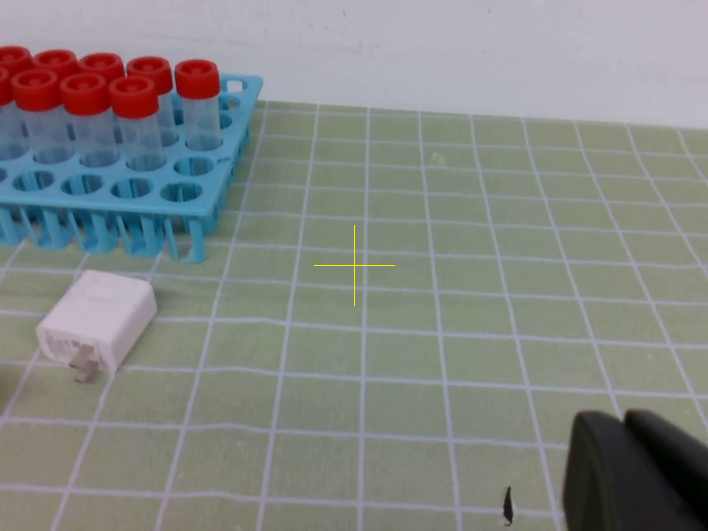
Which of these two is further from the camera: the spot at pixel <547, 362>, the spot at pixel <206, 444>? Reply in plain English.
Checking the spot at pixel <547, 362> against the spot at pixel <206, 444>, the farther from the camera turns out to be the spot at pixel <547, 362>.
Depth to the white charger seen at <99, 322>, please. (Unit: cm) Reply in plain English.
The distance from the camera to the white charger seen at <99, 322> comes out to 37.2 cm.
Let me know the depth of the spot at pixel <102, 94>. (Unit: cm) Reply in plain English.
Looking through the camera, the spot at pixel <102, 94> is about 42.2 cm away.
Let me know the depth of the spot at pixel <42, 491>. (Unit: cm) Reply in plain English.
The camera sees the spot at pixel <42, 491> at a depth of 32.5 cm.
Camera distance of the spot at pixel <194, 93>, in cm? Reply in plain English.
The distance between the lens and the spot at pixel <194, 93> is 44.2 cm.
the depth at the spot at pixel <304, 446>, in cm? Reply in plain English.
The range from the camera to the spot at pixel <304, 446> is 35.1 cm.
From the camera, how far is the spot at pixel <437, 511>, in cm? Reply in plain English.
Along the camera's viewing axis, the spot at pixel <437, 511> is 32.8 cm out.
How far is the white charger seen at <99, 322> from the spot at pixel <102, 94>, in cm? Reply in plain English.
Between the white charger seen at <99, 322> and the spot at pixel <102, 94>, the distance is 14.9 cm.
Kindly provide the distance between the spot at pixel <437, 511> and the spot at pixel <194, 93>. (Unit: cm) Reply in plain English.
The 3D distance between the spot at pixel <437, 511> and the spot at pixel <194, 93> comes to 29.8 cm.
